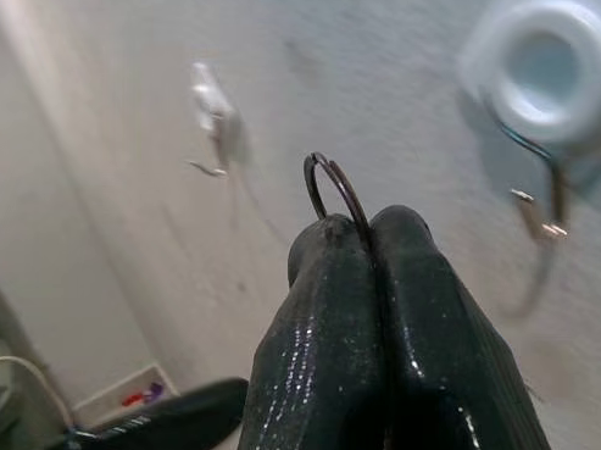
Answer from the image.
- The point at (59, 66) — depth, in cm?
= 71.4
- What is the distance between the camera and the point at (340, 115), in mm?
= 196
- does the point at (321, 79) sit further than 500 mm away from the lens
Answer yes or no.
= no
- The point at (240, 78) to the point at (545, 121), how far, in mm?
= 181
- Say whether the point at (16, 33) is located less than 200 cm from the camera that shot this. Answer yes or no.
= yes
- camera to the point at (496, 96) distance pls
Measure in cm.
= 11.8
